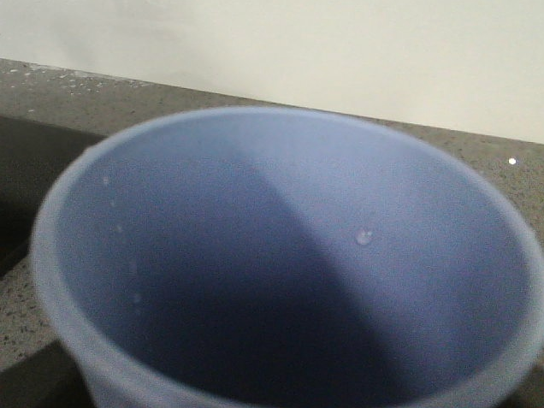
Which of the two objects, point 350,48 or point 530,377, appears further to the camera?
point 350,48

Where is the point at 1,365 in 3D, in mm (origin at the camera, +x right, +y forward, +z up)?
(-113, 179, -68)

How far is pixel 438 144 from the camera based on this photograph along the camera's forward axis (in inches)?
11.83

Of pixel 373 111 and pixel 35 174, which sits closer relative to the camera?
pixel 35 174

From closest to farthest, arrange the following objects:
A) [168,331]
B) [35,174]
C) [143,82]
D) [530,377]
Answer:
[530,377]
[168,331]
[35,174]
[143,82]

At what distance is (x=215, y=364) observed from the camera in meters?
0.120

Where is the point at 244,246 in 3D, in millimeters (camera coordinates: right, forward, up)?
(-8, 114, -12)

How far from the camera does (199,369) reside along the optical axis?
0.370ft

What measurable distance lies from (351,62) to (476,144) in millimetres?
112

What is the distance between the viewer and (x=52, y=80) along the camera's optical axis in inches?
15.67

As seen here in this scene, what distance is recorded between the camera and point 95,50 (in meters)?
0.398

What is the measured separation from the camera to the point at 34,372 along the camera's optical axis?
0.212ft

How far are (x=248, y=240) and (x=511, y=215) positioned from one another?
0.207 ft

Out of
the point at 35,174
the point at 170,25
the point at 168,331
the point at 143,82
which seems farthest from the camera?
the point at 143,82

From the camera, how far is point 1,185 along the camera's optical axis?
0.264m

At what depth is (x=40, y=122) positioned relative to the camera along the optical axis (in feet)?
1.061

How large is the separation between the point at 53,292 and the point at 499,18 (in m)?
0.314

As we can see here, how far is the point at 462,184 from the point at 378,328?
0.035 meters

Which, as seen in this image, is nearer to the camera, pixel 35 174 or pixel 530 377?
pixel 530 377

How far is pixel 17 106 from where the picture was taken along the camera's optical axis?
14.16 inches

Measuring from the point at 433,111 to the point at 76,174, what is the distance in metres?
0.303

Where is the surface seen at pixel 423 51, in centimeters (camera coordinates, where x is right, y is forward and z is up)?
(11.2, 30.7, 11.2)

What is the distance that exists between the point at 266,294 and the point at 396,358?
0.154 feet
